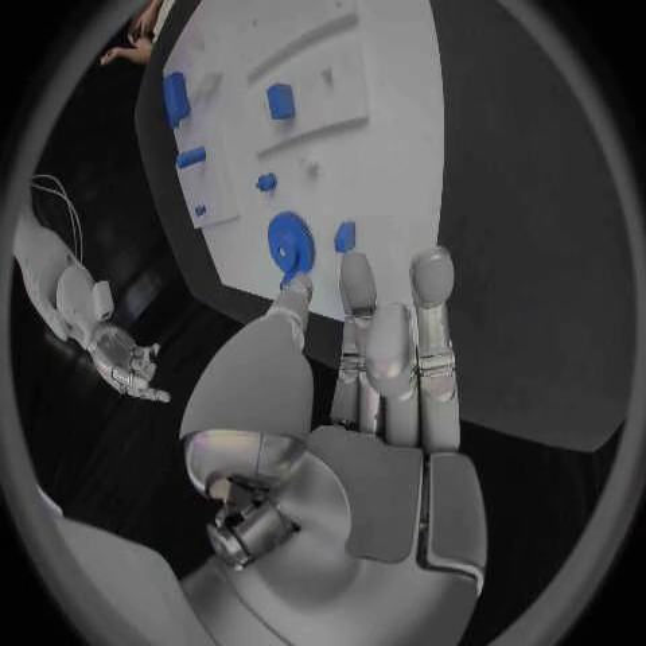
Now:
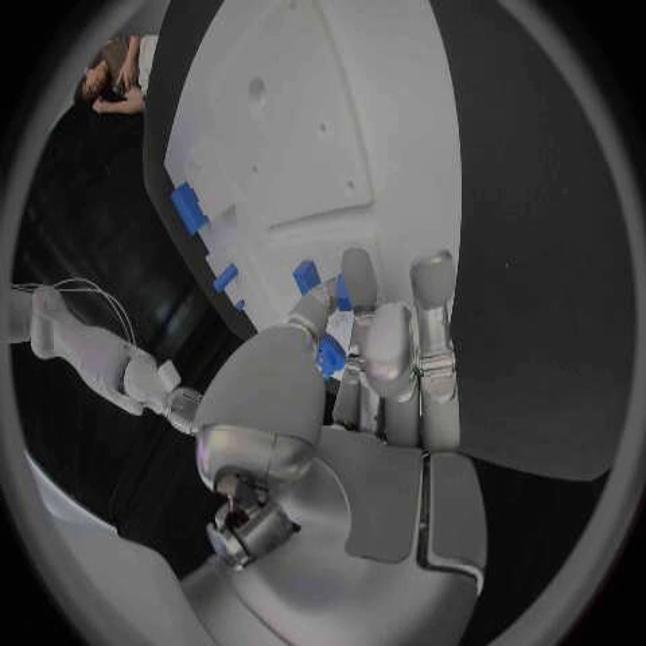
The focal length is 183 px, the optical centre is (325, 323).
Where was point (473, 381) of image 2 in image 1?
[485, 261]
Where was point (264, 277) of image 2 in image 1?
[233, 158]
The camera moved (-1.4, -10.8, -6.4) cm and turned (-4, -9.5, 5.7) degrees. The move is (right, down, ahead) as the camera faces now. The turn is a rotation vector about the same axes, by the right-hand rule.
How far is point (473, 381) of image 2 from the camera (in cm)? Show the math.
Same point in image 1: (485, 261)
Lens distortion: too large to triangulate
Depth: about 14.8 cm
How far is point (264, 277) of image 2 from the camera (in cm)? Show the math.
Same point in image 1: (233, 158)
Lens distortion: too large to triangulate
Depth: about 23.6 cm
